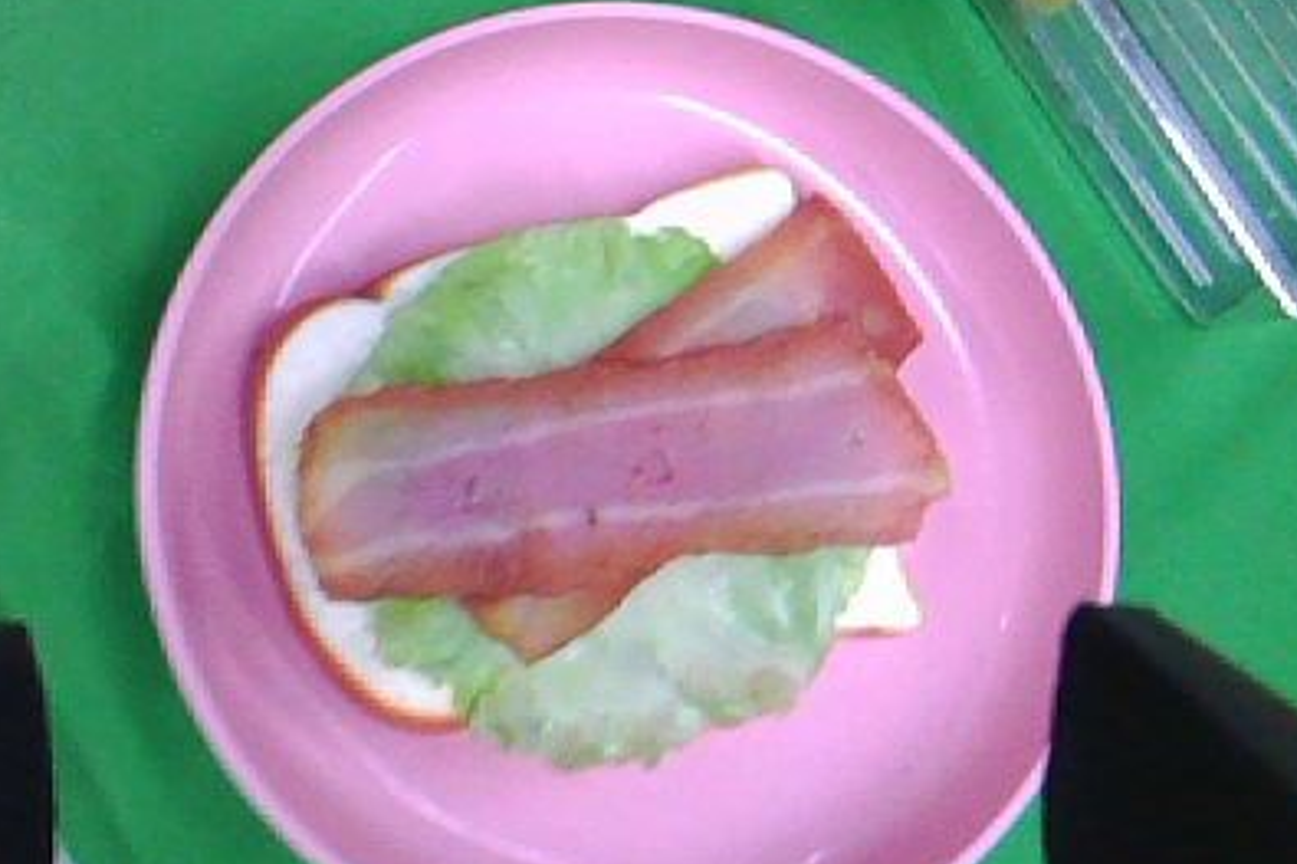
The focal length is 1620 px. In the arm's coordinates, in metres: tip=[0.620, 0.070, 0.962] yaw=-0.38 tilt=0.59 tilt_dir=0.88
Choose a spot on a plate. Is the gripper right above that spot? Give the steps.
Plate: pixel (789, 836)
Spot straight below the gripper: (305, 656)
Error right in the image ≈ 0.106 m
Error up in the image ≈ -0.036 m
Image right, in the arm's axes = (cos(yaw), sin(yaw)) = (cos(-0.38), sin(-0.38)) = (0.929, -0.371)
Image up, in the arm's axes = (-sin(yaw), cos(yaw)) = (0.371, 0.929)
Move = error right × image right + error up × image up = 0.106 × (0.929, -0.371) + (-0.036) × (0.371, 0.929) = (0.085, -0.073) m
Goal = tip + move = (0.620, 0.070) + (0.085, -0.073) = (0.705, -0.003) m
Length of the move = √(0.085² + (-0.073)²) = 0.112 m
Lined up (within 0.02 m)? 0.112 ≥ 0.02, so no
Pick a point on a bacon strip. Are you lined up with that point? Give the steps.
Bacon strip: pixel (783, 441)
Spot straight below the gripper: (305, 656)
Error right in the image ≈ 0.095 m
Error up in the image ≈ 0.045 m
Image right, in the arm's axes = (cos(yaw), sin(yaw)) = (cos(-0.38), sin(-0.38)) = (0.929, -0.371)
Image up, in the arm's axes = (-sin(yaw), cos(yaw)) = (0.371, 0.929)
Move = error right × image right + error up × image up = 0.095 × (0.929, -0.371) + 0.045 × (0.371, 0.929) = (0.105, 0.007) m
Goal = tip + move = (0.620, 0.070) + (0.105, 0.007) = (0.725, 0.077) m
Length of the move = √(0.105² + 0.007²) = 0.105 m
Lined up (within 0.02 m)? 0.105 ≥ 0.02, so no
